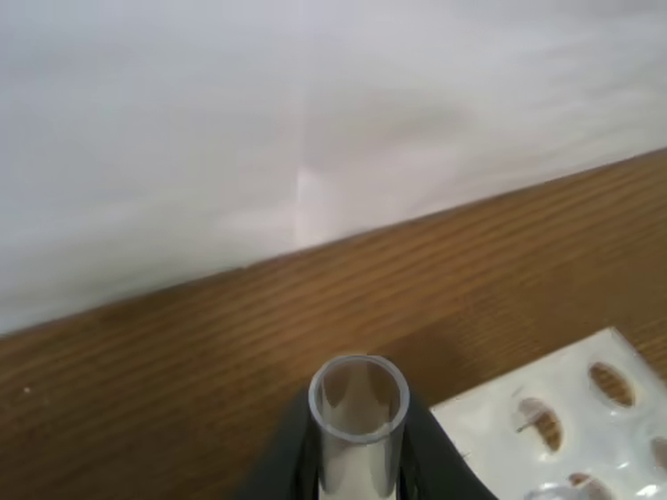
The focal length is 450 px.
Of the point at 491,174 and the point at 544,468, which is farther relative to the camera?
the point at 491,174

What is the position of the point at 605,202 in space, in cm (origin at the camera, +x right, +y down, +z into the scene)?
(21.3, -3.7, 34.0)

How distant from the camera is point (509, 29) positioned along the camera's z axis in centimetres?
24.2

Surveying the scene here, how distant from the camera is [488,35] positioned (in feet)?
0.783

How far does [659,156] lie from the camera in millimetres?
389

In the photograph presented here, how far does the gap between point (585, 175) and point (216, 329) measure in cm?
31.5

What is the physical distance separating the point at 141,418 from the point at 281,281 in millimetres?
102

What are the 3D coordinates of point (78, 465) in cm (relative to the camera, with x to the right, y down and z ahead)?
(-10.9, 9.3, 19.7)

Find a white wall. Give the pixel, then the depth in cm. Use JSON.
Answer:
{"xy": [339, 111], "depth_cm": 23.4}

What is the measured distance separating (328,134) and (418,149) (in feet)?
0.217

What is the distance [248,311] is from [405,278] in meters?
0.097

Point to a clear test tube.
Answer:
(357, 417)

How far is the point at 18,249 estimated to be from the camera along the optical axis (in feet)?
0.697

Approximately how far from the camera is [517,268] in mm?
288

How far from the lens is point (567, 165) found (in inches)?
13.98

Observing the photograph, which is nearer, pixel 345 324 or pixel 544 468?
pixel 544 468

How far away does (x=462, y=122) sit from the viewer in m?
0.278

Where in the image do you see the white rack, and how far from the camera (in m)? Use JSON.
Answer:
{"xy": [587, 417], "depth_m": 0.220}

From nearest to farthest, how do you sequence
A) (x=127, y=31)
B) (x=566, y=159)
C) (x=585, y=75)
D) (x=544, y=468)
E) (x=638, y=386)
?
(x=127, y=31), (x=544, y=468), (x=638, y=386), (x=585, y=75), (x=566, y=159)

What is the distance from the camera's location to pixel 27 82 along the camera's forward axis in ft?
0.550
